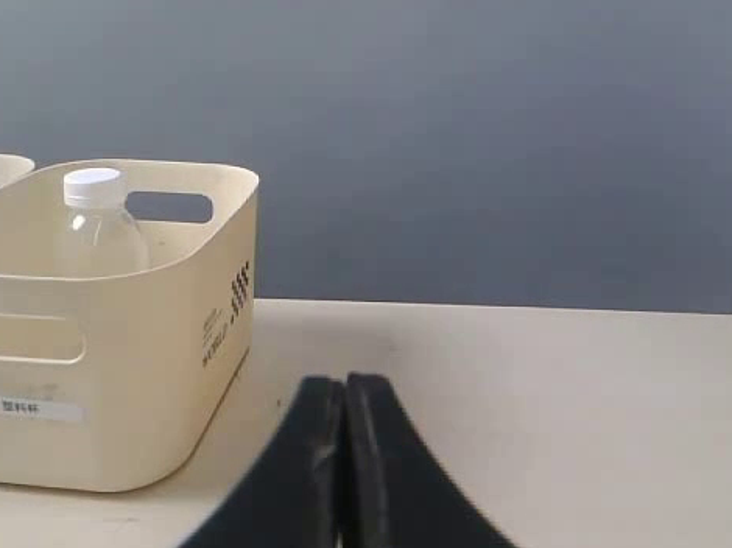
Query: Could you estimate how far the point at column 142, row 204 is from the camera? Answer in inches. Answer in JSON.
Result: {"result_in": 35.9}
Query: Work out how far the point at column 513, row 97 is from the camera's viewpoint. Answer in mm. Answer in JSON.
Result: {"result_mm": 893}
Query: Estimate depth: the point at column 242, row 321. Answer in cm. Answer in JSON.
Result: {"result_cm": 58.7}
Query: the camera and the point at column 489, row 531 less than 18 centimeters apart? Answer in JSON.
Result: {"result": true}
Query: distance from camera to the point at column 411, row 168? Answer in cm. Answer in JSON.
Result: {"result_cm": 92.7}
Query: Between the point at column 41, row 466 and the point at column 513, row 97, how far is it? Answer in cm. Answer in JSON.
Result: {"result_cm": 65.4}
